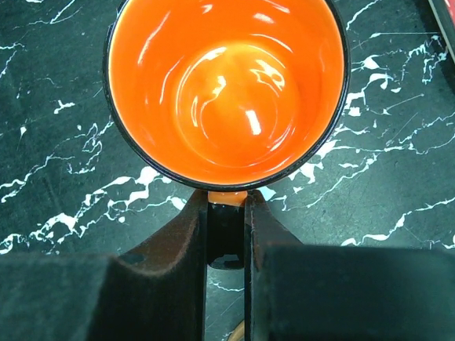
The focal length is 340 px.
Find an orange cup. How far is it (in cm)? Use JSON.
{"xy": [227, 75], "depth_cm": 14.7}
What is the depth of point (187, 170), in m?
0.127
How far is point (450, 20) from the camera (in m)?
0.206
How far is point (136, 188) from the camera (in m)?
0.235
